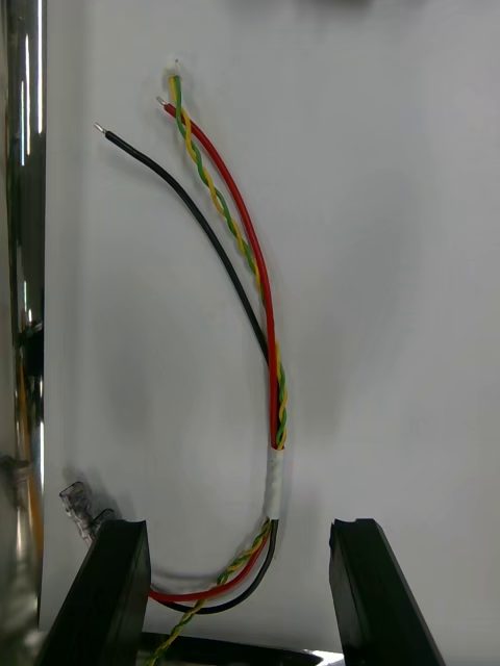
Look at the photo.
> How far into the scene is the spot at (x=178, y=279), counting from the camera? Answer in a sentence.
The depth is 113 mm.
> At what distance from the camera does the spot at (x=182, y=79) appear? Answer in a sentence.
The depth is 100 mm.
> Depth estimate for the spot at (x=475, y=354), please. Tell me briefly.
About 116 mm from the camera.
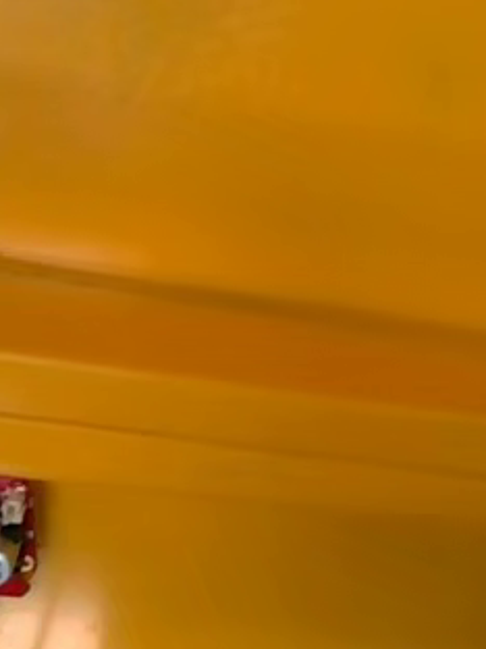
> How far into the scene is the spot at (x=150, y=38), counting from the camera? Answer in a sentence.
The depth is 225 mm.
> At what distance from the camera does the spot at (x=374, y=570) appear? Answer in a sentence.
The depth is 274 mm.
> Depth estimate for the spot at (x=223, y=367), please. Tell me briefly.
About 196 mm from the camera.
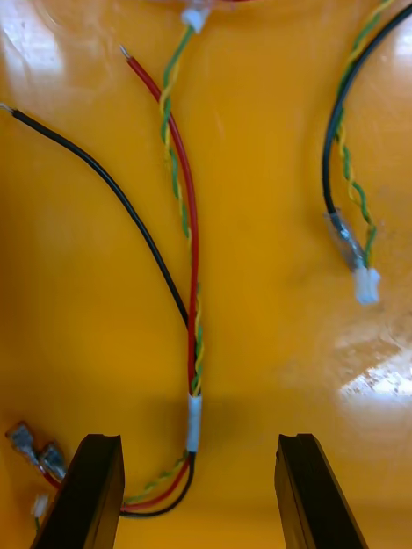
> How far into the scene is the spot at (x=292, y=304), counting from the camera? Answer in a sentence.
The depth is 107 mm.
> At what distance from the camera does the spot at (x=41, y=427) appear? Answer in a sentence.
The depth is 126 mm.
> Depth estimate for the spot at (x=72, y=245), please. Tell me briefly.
About 100 mm from the camera.
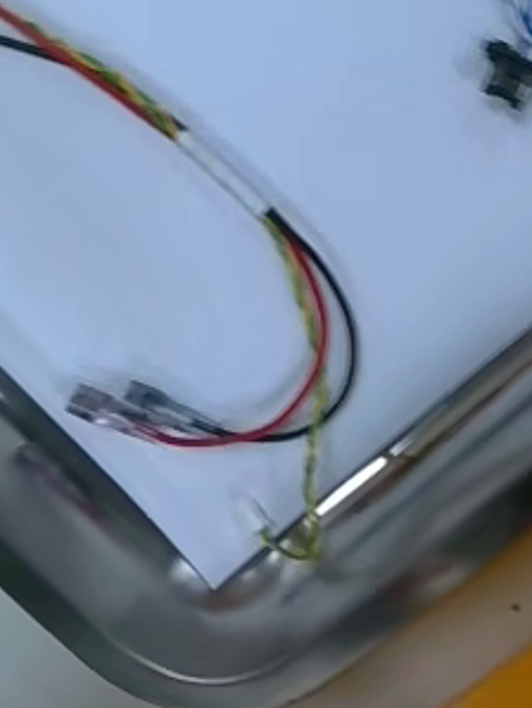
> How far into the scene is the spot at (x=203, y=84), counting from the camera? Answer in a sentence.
The depth is 197 mm.
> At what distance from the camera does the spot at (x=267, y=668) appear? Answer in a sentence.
The depth is 205 mm.
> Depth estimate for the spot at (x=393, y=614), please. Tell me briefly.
About 194 mm from the camera.
